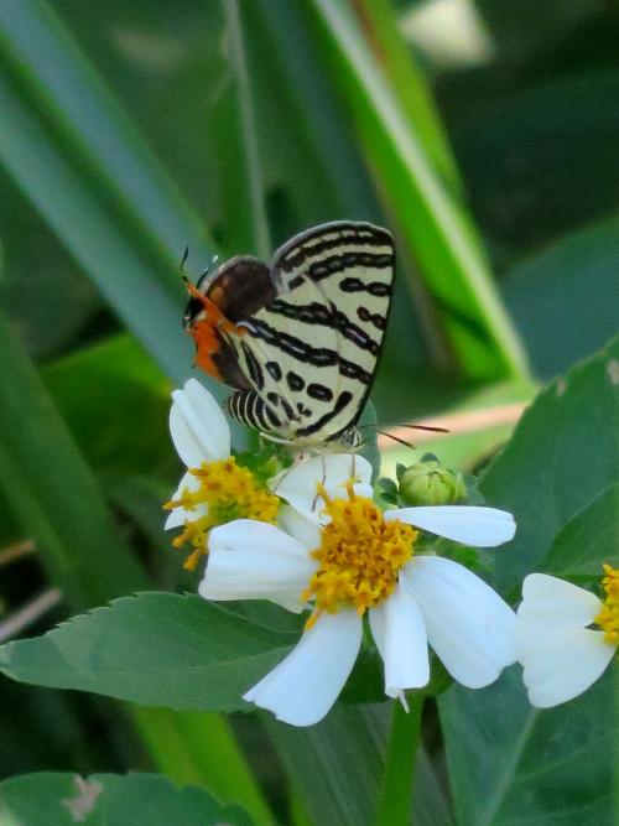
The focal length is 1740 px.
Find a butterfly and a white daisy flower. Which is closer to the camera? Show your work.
Butterfly: at (298, 332), depth: about 17.5 cm
White daisy flower: at (358, 586), depth: about 15.2 cm
Compare the depths: 15.2 < 17.5
Answer: white daisy flower
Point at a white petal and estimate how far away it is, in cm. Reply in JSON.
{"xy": [462, 619], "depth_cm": 14.6}
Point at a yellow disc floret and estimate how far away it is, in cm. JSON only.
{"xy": [357, 556], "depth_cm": 15.2}
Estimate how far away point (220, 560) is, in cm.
14.7
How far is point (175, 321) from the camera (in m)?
0.20
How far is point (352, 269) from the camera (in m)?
0.17
